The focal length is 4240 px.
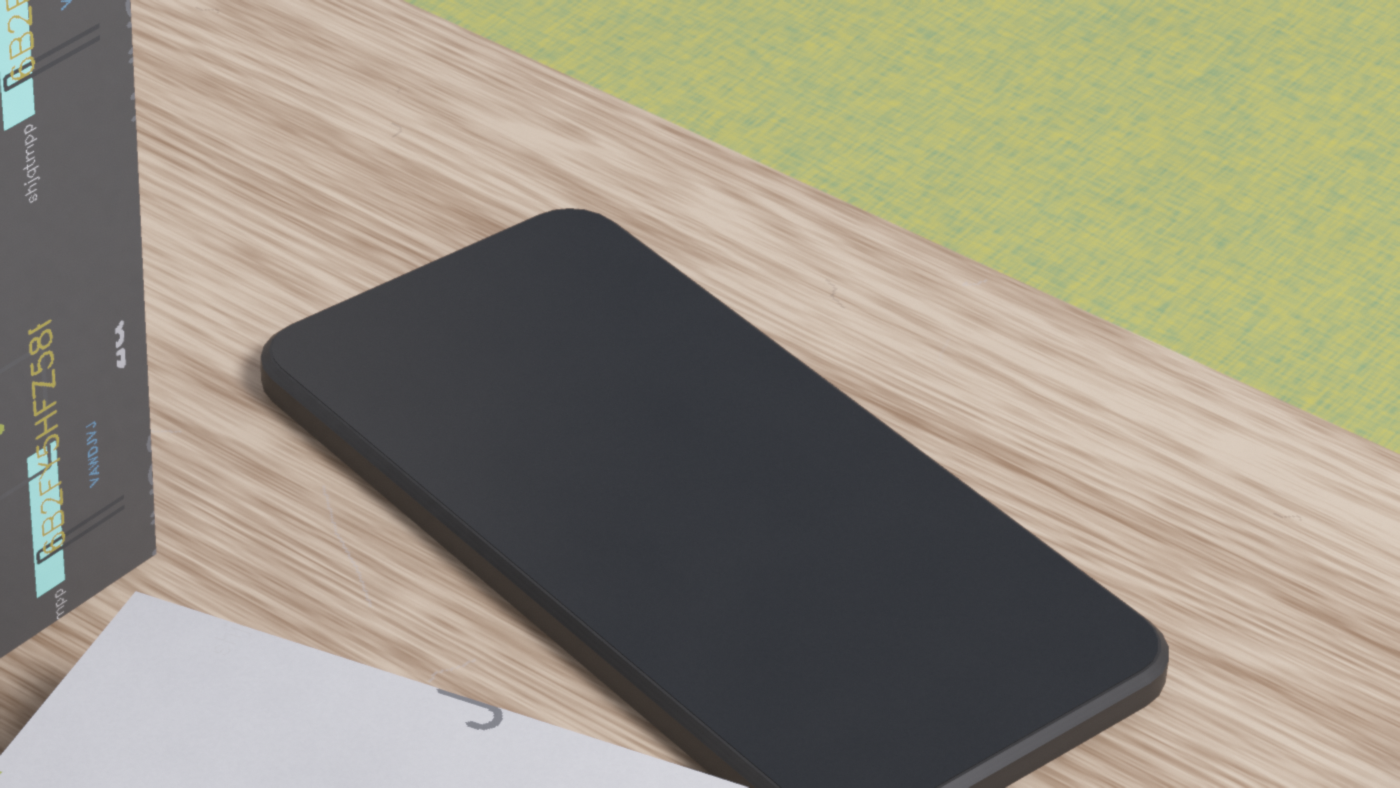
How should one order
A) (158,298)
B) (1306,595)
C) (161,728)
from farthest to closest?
(158,298) → (1306,595) → (161,728)

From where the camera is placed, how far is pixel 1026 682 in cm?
68.0

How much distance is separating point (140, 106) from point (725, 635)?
192 millimetres

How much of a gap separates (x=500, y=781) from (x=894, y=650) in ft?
0.28

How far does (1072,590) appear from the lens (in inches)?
27.50

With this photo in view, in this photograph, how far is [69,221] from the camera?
0.65 metres

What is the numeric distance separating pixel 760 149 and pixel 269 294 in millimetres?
1703

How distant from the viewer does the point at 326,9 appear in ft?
2.76

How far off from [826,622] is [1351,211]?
1789mm

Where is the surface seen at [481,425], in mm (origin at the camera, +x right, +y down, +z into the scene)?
(-37, 5, 726)

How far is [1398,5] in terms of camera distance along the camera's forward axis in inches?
102.87

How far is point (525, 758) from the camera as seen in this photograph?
63.3 cm

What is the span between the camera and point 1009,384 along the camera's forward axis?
29.72 inches

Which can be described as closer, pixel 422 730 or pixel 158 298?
pixel 422 730

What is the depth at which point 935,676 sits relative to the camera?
680 millimetres

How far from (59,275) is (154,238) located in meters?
0.12

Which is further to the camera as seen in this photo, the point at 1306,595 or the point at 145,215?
the point at 145,215

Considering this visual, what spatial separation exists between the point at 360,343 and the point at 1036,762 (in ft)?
0.49

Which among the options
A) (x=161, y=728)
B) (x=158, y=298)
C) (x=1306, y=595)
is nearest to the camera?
(x=161, y=728)

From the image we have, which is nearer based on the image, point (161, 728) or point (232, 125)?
point (161, 728)

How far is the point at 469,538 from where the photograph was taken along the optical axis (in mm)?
704

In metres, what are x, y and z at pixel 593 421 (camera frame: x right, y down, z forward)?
(-0.018, 0.005, 0.728)

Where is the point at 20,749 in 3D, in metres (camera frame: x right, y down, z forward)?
(-0.101, 0.053, 0.630)
